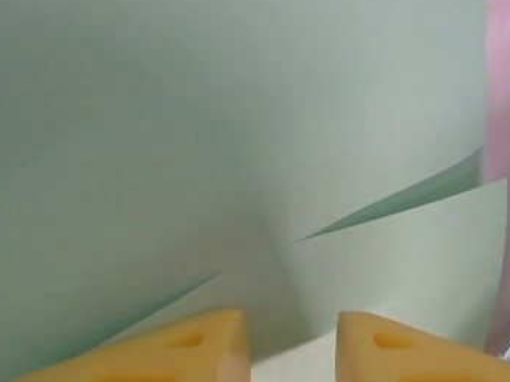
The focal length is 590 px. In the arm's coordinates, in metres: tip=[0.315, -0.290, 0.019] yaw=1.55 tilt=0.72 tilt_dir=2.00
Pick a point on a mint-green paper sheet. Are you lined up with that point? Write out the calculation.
Mint-green paper sheet: at (166, 2)
Spot straight below the gripper: (268, 324)
Gap right in the picture: about -0.017 m
Gap up in the picture: about 0.053 m
Picture right, in the arm's axes = (cos(yaw), sin(yaw)) = (cos(1.55), sin(1.55)) = (0.021, 1.000)
Picture up, in the arm's axes = (-sin(yaw), cos(yaw)) = (-1.000, 0.021)
Move = gap right * picture right + gap up * picture up = -0.017 * (0.021, 1.000) + 0.053 * (-1.000, 0.021) = (-0.053, -0.016) m
Target = tip + move = (0.315, -0.290) + (-0.053, -0.016) = (0.262, -0.306) m
Length of the move = sqrt((-0.053)^2 + (-0.016)^2) = 0.055 m
Lined up (within 0.02 m)? 0.055 >= 0.02, so no
